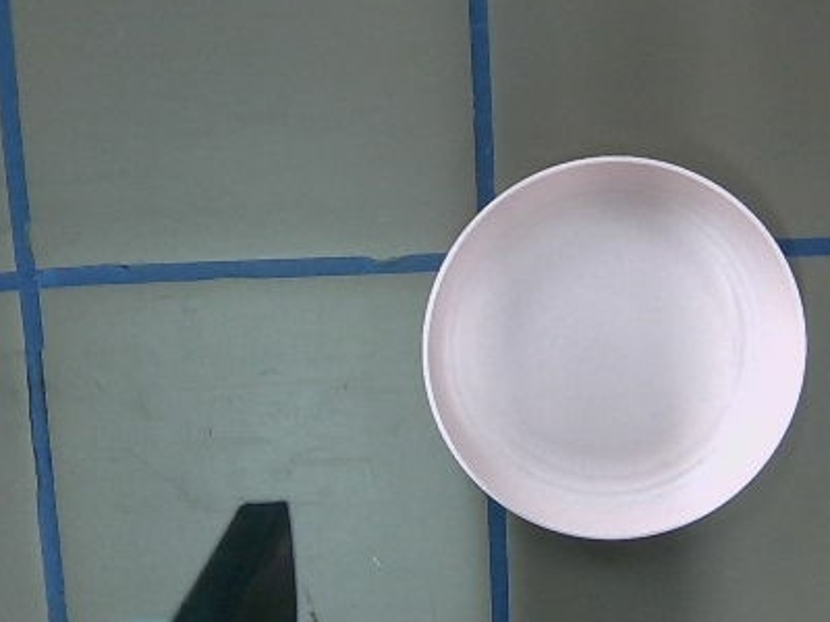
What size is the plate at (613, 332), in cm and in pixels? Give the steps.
Physical span ~ 20.1 cm
Edge pixels: (615, 156), (615, 538)
Apparent span = 538 - 156 = 382 px
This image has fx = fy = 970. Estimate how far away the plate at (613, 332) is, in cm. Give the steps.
Depth = focal length * physical span / apparent span = 970 * 20.1 / 382 = 51.0 cm
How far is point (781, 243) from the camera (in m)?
0.523
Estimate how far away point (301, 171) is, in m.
0.507
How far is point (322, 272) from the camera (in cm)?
51.3
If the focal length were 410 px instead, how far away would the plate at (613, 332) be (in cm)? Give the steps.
Depth = focal length * physical span / apparent span = 410 * 20.1 / 382 = 21.6 cm
